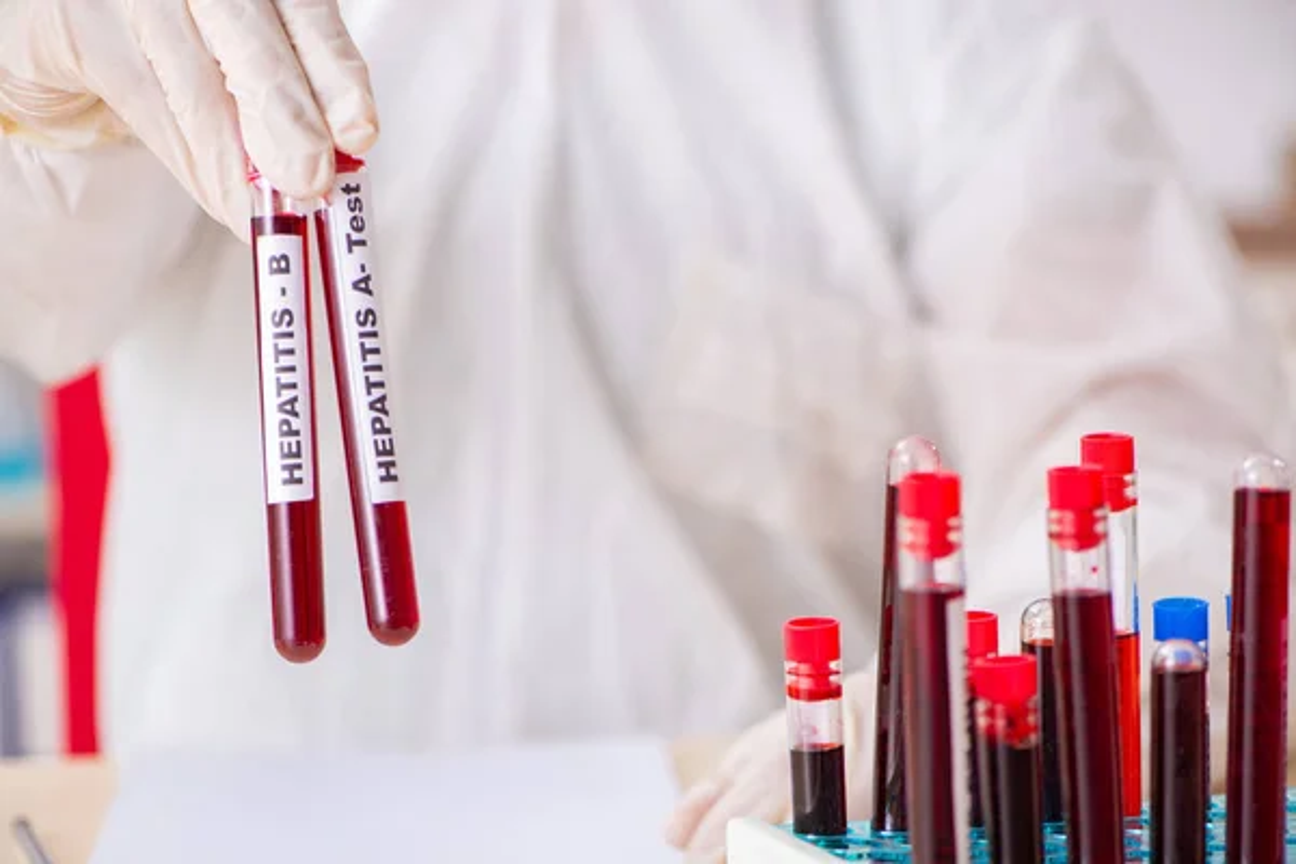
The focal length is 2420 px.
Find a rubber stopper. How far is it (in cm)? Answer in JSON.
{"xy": [1113, 467], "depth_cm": 69.8}
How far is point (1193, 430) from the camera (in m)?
1.025
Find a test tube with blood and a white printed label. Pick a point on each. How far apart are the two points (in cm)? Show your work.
Test tube with blood: pixel (288, 420), depth ≈ 69.8 cm
White printed label: pixel (366, 338), depth ≈ 71.1 cm
Offset in the image plane ≈ 3.2 cm
Depth offset = 71.1 - 69.8 = 1.3 cm
Straight-line distance = √(offset in the image plane² + depth offset²) = √(3.2² + 1.3²) = 3.5 cm
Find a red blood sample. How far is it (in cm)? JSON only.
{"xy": [368, 405], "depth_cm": 71.3}
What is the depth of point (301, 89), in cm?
74.0
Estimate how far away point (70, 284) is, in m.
0.985
